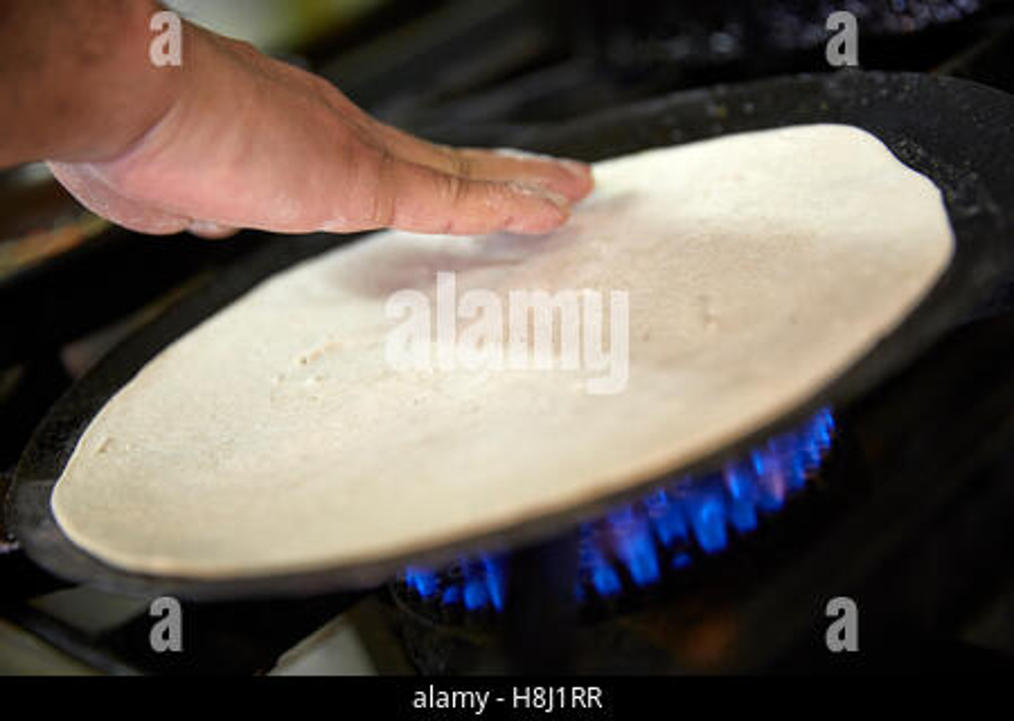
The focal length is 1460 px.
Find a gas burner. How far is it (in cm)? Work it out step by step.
Pixel: (647, 532)
Edges: (427, 613), (832, 442)
Apparent size = √((832 - 427)² + (613 - 442)²) = 440 px
Actual size ≈ 14.1 cm
Distance from the camera = focal length · actual size / apparent size = 1460 · 14.1 / 440 = 46.8 cm
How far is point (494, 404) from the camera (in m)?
0.446
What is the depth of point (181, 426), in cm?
49.9
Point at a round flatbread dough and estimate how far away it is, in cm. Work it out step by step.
Pixel: (505, 438)
Edges: (59, 519), (945, 215)
Apparent size = √((945 - 59)² + (519 - 215)²) = 937 px
Actual size ≈ 29.4 cm
Distance from the camera = focal length · actual size / apparent size = 1460 · 29.4 / 937 = 45.8 cm
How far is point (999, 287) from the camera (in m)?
0.414
